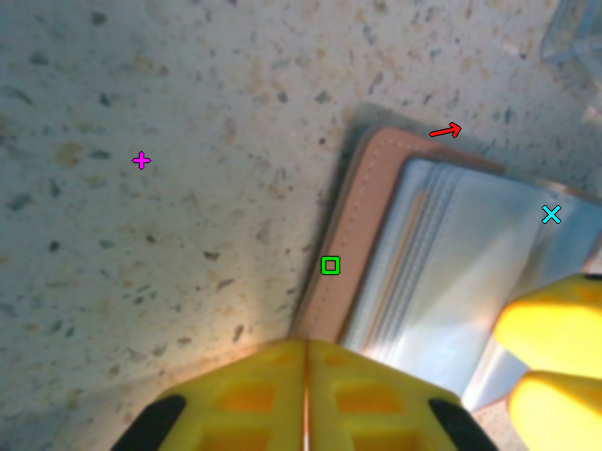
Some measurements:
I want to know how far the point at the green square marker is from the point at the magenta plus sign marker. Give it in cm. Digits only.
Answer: 4.6
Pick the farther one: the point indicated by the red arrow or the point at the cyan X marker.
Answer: point at the cyan X marker
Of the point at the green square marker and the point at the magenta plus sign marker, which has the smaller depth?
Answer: point at the magenta plus sign marker
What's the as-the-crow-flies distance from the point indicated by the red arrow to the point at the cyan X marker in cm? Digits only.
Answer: 5.5
